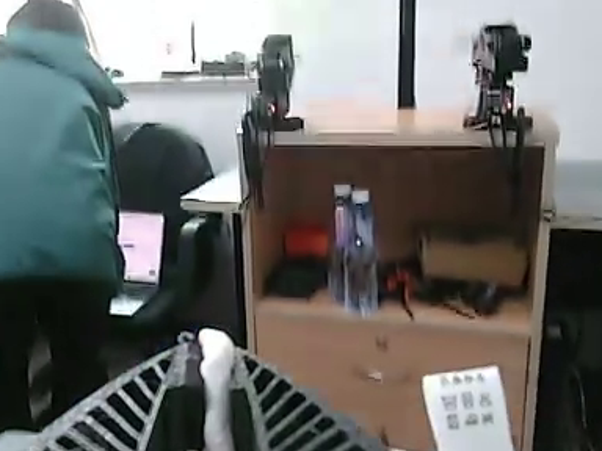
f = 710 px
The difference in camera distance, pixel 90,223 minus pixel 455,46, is -2.0 feet.
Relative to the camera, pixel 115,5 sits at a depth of 7.6 feet.
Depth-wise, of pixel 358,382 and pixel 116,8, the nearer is pixel 358,382.
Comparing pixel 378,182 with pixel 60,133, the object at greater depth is pixel 378,182.
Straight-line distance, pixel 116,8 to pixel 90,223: 4.2 feet.
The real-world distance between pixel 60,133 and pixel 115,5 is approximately 4.0 feet.
